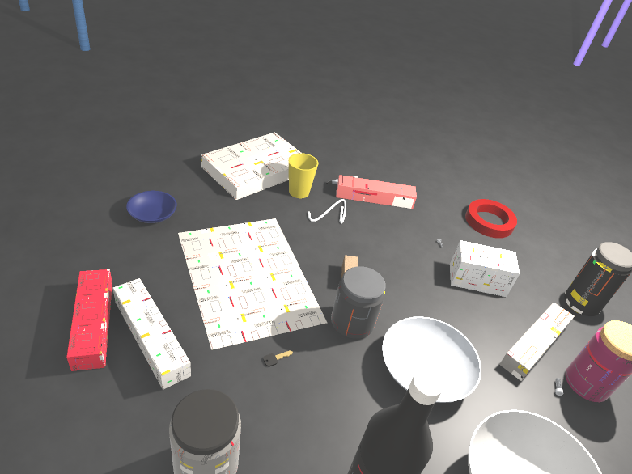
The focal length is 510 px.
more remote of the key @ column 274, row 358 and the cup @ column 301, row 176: the cup
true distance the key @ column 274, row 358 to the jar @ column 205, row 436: 252 millimetres
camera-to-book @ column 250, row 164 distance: 1189 millimetres
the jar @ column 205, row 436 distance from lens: 597 millimetres
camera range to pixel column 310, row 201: 1171 millimetres
